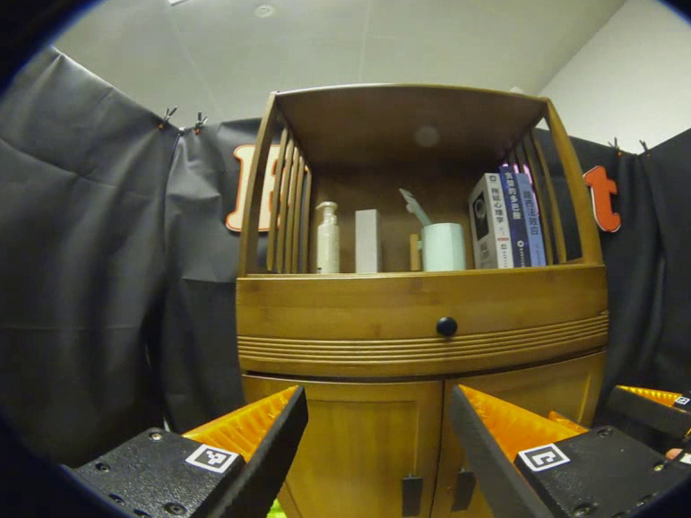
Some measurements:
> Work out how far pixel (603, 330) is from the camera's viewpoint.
11 in.
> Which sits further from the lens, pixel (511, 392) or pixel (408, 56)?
Pixel (408, 56).
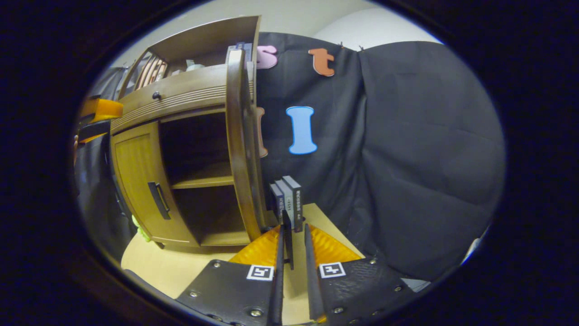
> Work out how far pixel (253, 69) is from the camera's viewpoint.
12 in.
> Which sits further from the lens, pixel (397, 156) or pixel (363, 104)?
Pixel (363, 104).
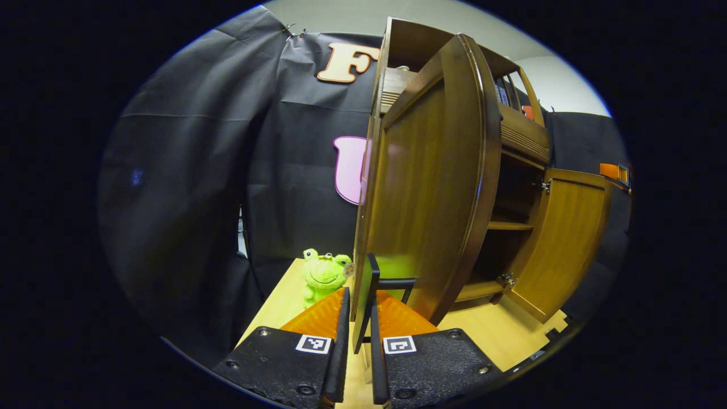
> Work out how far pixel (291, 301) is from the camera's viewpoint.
20 in.
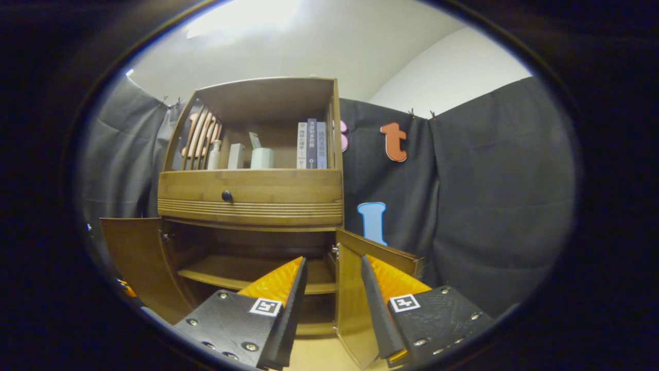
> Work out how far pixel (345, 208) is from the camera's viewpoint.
31 in.
